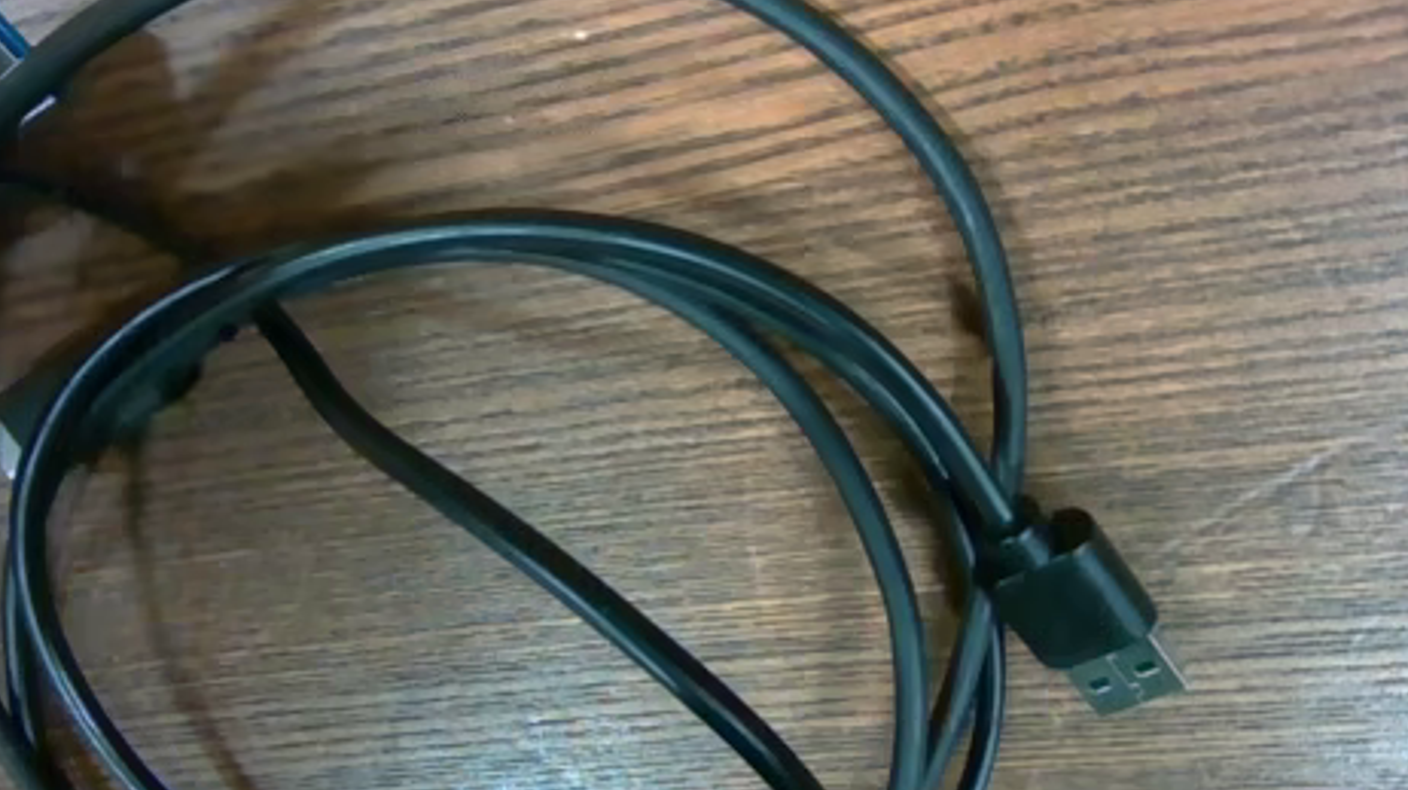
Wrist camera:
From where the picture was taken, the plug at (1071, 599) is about 114mm away.
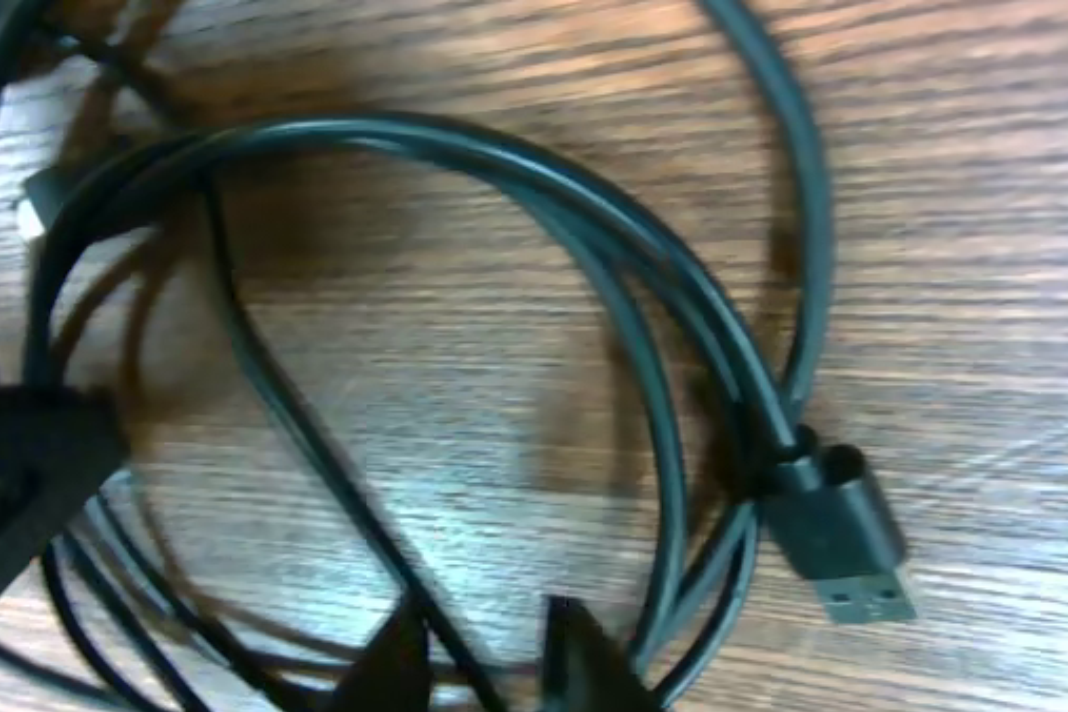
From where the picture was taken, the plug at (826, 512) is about 90mm away.
